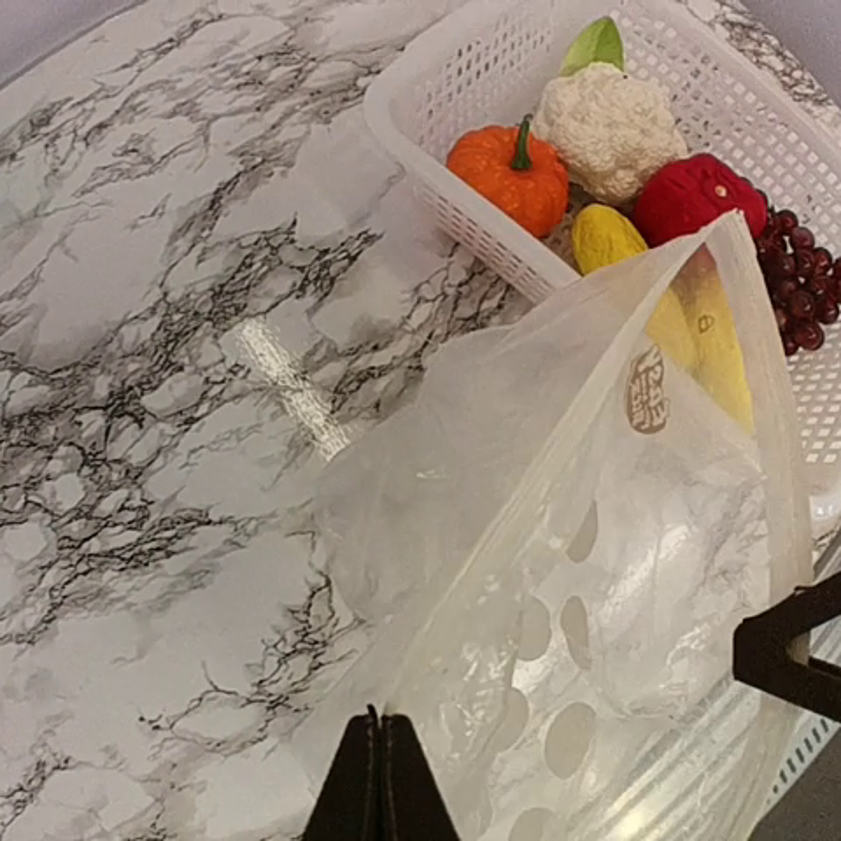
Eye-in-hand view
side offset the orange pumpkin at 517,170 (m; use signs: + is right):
0.08
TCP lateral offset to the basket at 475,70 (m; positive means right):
0.06
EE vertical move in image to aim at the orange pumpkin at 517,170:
up
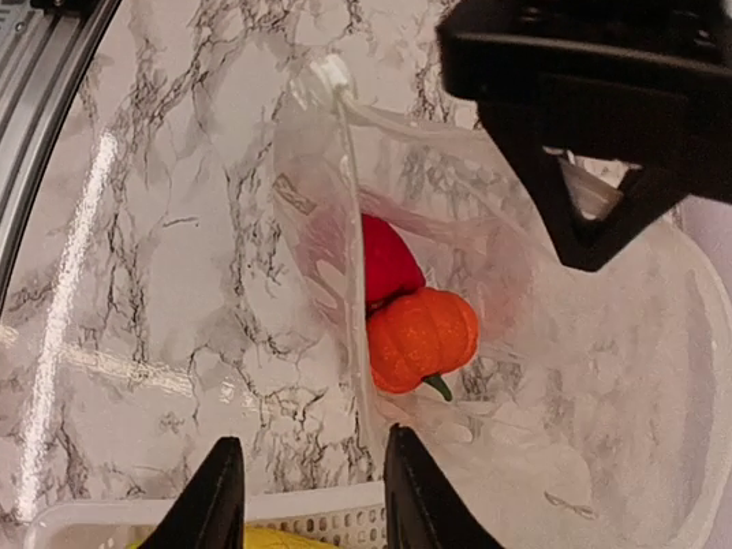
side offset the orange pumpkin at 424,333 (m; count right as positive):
0.07
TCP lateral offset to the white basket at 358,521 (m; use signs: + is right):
0.04
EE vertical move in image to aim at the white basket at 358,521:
down
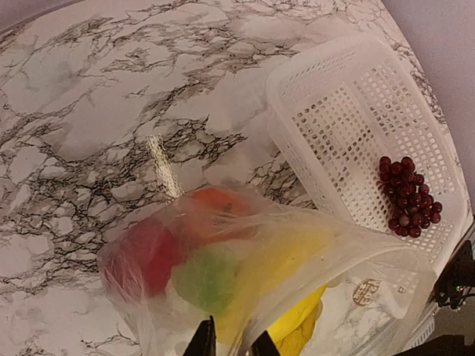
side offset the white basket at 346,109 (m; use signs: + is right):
0.19
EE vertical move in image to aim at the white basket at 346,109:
up
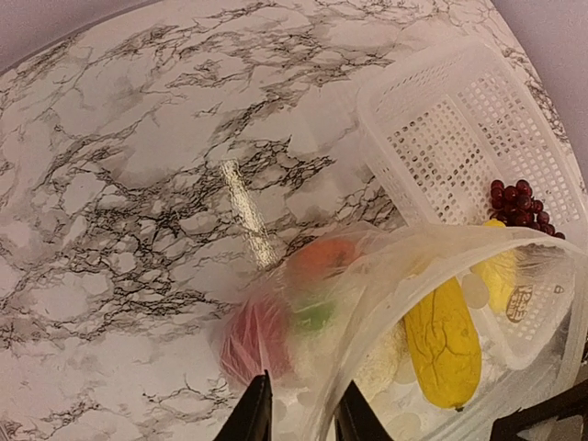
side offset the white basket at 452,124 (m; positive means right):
0.22
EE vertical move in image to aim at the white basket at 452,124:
up
